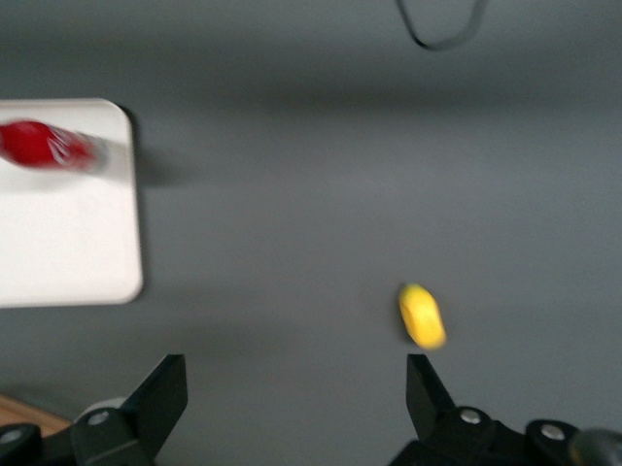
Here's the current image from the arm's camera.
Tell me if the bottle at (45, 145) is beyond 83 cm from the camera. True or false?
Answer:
false
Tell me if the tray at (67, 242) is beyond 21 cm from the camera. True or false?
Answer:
true
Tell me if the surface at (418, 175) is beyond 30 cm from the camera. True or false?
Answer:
true
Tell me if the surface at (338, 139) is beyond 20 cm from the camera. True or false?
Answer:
true
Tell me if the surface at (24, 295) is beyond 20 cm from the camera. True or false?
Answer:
true
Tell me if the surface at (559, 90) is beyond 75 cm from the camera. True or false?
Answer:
false
